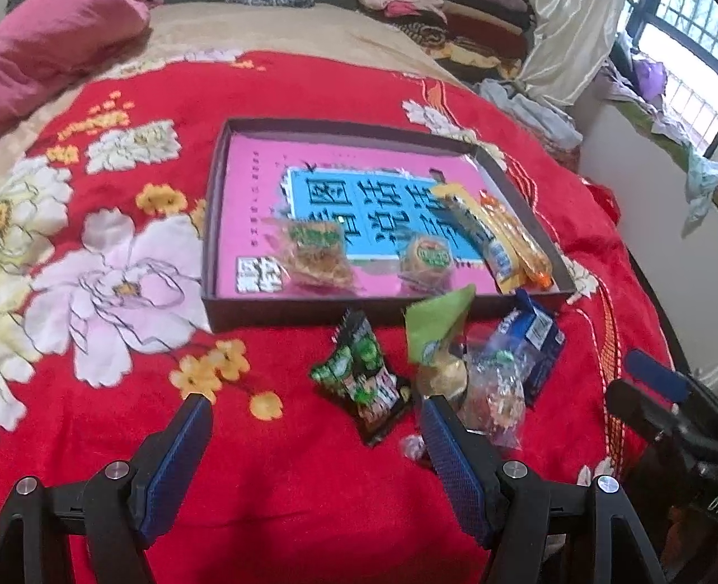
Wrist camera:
Q: Give me the range from the camera to point (309, 353). Give it in metres. Round it. Answer in JSON.
A: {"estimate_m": 0.20}
Q: distance from camera to point (428, 130)? Give it in metres. Round it. Answer in JSON.
A: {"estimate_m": 0.45}
Q: Say the depth of point (256, 17). Give it in metres. Round it. Answer in JSON.
A: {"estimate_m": 0.88}
